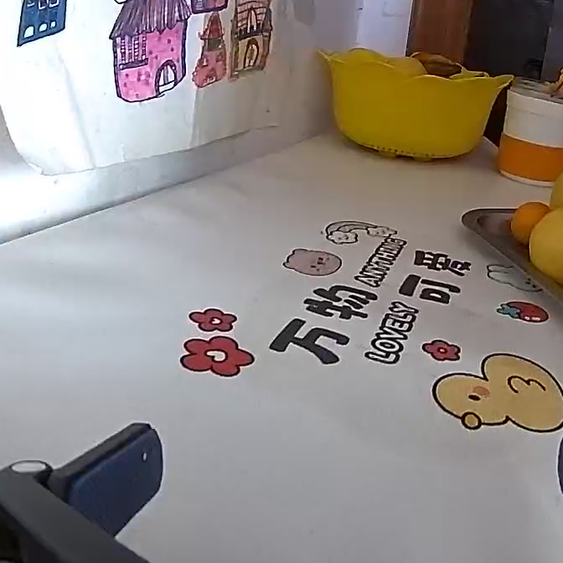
How long would the yellow bowl at column 389, row 108 be if I held it up to a ruler? Give it in inches. I'd put the yellow bowl at column 389, row 108 at 6.5 in.
